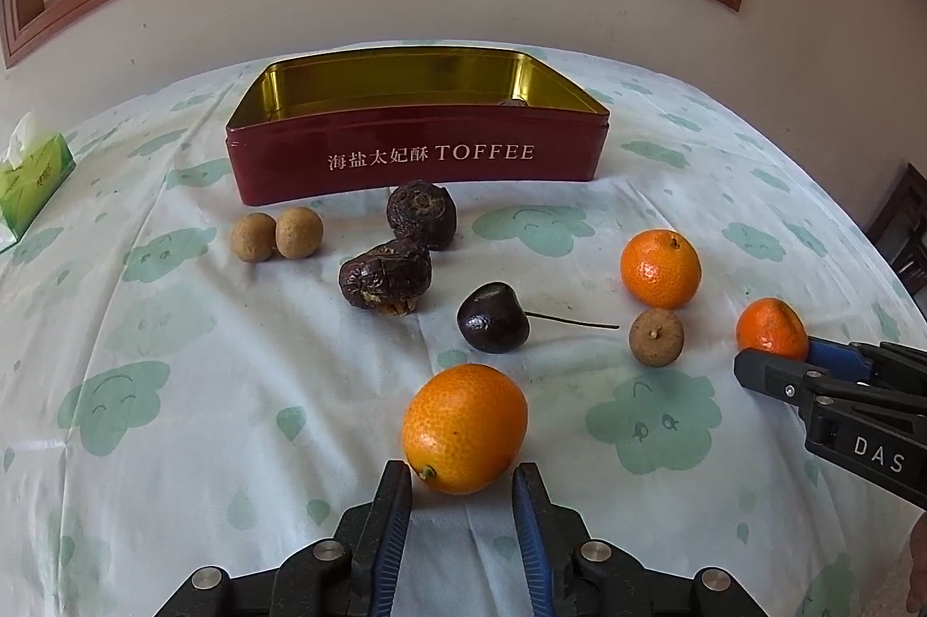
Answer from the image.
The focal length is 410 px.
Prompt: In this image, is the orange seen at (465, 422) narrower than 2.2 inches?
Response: Yes

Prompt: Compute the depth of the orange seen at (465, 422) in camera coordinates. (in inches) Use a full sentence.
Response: From the lens, the orange seen at (465, 422) is about 4.3 inches away.

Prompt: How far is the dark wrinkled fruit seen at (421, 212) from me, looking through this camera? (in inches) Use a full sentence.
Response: Looking through the camera, the dark wrinkled fruit seen at (421, 212) is about 7.1 inches away.

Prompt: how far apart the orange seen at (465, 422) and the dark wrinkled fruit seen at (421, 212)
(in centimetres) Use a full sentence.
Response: The vector from the orange seen at (465, 422) to the dark wrinkled fruit seen at (421, 212) has a length of 11.4 centimetres.

